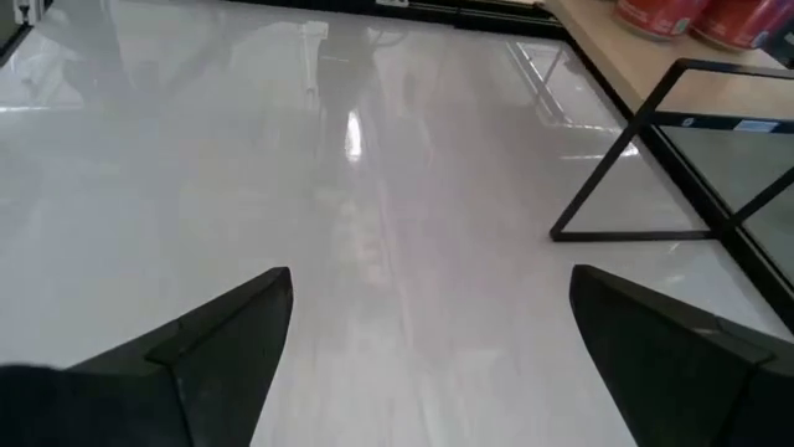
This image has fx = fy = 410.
Moving forward 20 cm along where it's aimed, does the hand stay short of the can near 660,19?
[A] Yes [B] No
=> A
Is the can near 660,19 positioned to the left or right of the gripper in this frame?
[A] left [B] right
=> B
